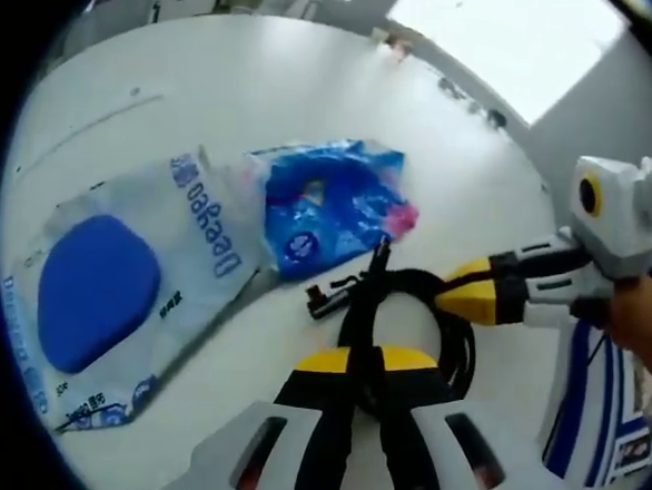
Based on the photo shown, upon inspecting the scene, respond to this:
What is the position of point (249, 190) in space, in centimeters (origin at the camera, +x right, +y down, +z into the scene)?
(-4.2, -2.9, 12.1)

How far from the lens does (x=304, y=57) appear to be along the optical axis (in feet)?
1.099

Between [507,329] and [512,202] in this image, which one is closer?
[507,329]

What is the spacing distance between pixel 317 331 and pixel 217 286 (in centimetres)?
6.1

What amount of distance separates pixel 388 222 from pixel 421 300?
0.215 feet

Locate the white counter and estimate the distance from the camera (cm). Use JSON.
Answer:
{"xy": [235, 95], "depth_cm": 21.0}

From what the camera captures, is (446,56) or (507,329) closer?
(507,329)

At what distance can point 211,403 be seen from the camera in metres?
0.090

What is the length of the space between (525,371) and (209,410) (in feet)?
1.003

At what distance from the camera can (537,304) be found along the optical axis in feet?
0.311

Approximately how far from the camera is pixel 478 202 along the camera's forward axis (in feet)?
0.957

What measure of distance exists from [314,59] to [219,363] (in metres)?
0.472

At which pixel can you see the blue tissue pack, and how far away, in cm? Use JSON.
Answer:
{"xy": [329, 204], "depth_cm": 16.4}

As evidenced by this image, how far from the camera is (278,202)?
0.138 meters

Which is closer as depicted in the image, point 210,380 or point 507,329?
point 210,380

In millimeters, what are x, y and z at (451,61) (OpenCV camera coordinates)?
(1000, -1594, 1357)

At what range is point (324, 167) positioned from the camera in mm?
154

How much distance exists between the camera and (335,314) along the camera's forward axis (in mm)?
139

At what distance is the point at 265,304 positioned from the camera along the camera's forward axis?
12.8 centimetres

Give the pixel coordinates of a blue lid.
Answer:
(112, 290)
